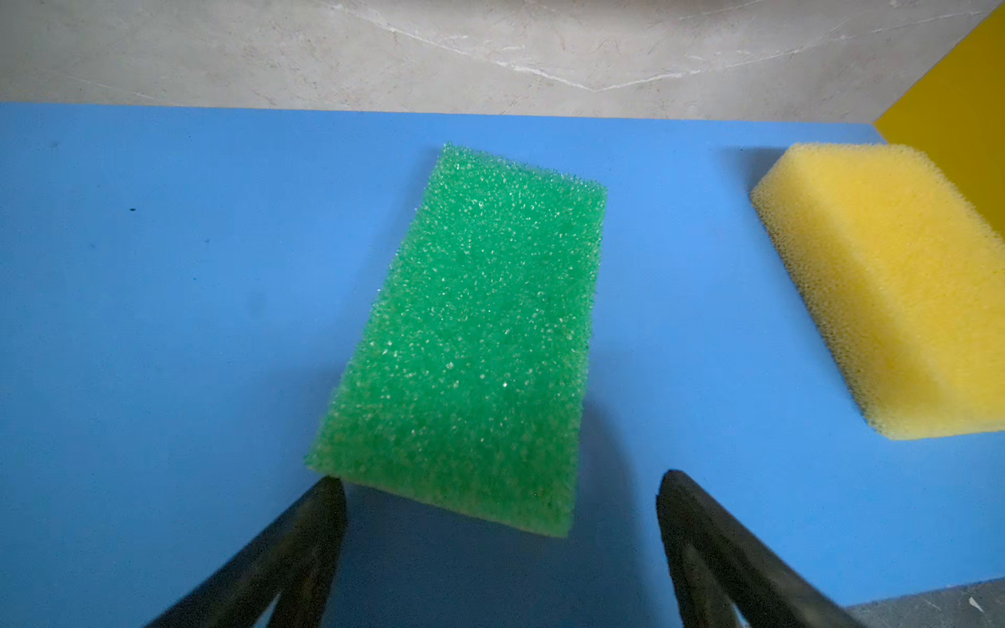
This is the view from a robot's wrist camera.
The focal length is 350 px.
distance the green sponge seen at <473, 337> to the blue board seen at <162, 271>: 11.4 centimetres.
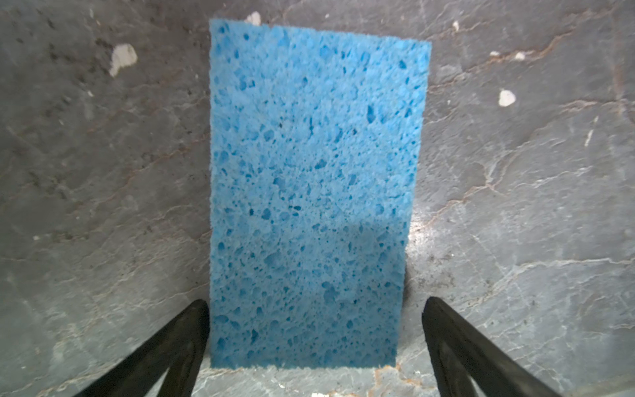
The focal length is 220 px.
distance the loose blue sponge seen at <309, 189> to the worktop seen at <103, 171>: 8.5 centimetres.
